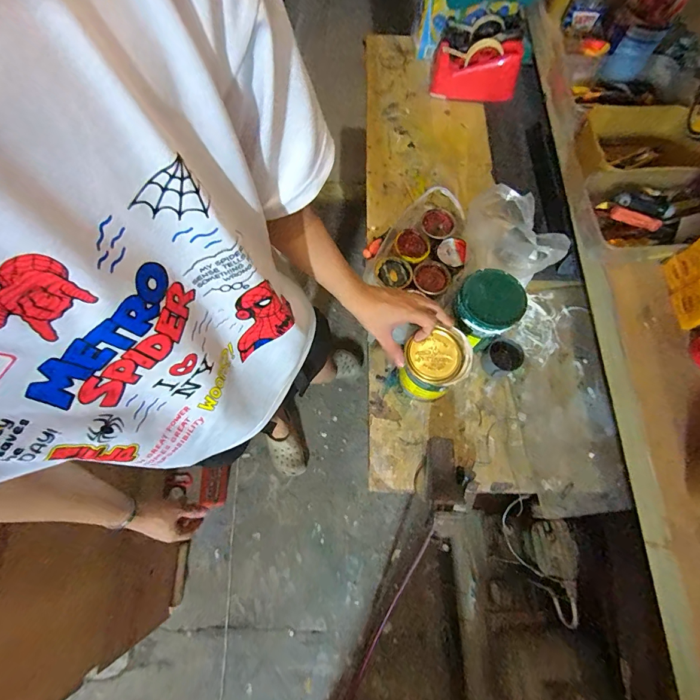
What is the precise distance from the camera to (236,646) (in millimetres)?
1155

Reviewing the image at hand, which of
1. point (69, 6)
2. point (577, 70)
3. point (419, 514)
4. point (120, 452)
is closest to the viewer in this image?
point (69, 6)

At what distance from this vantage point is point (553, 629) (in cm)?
80.8

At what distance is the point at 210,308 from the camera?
341 millimetres

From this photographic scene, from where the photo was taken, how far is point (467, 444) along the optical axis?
68.9cm

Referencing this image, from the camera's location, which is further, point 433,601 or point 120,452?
point 433,601

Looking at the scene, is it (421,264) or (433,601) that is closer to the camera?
(421,264)

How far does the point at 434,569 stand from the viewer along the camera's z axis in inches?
49.10

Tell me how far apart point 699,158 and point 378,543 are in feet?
4.04

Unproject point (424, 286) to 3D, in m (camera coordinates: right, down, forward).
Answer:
(0.142, -0.121, 0.720)

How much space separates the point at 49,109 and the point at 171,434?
295 mm

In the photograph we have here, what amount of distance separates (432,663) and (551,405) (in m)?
0.92

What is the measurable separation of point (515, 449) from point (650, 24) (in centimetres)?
84.5

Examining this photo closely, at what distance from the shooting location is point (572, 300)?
790 mm

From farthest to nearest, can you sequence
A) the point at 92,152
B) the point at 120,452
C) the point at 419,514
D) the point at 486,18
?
the point at 419,514 → the point at 486,18 → the point at 120,452 → the point at 92,152

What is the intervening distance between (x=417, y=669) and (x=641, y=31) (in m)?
1.64

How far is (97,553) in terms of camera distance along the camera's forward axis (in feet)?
2.87

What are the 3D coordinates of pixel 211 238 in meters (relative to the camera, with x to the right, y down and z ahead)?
(-0.102, -0.082, 0.278)

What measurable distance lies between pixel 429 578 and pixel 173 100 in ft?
4.62

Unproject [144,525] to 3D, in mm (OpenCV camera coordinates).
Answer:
(-313, 267, 575)

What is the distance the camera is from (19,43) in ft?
0.50

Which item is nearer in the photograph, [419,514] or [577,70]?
[577,70]

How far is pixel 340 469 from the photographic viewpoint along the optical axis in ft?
4.39
